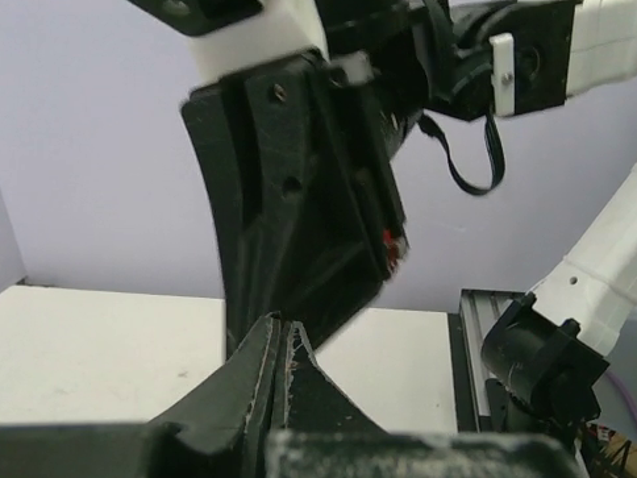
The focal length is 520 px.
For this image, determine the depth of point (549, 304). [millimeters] 425 mm
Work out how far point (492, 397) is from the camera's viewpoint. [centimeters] 55.1 cm
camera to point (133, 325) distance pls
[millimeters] 715 mm
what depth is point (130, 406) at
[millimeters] 562 mm
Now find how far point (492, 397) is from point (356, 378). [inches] 6.0 in
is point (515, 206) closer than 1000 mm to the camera yes
